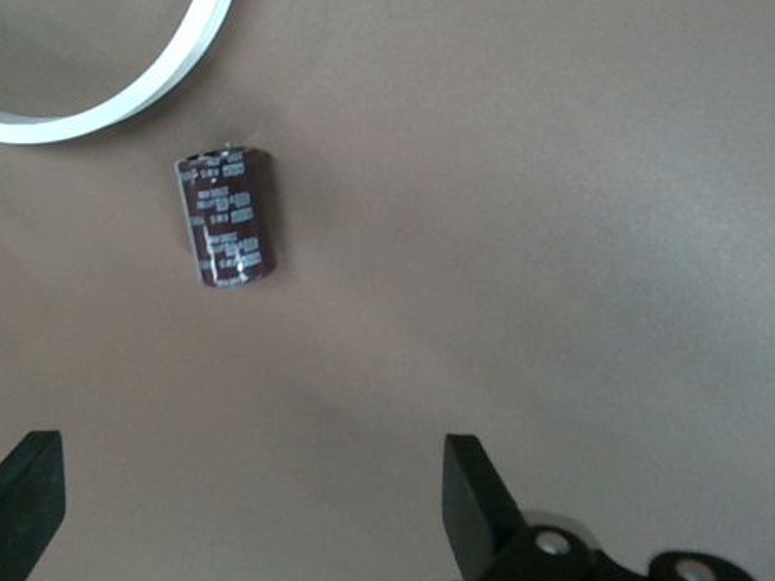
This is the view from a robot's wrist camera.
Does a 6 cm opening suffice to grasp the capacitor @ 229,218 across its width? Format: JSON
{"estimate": true}
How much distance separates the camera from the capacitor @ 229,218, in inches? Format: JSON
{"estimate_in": 8.9}
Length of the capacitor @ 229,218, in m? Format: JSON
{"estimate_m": 0.048}
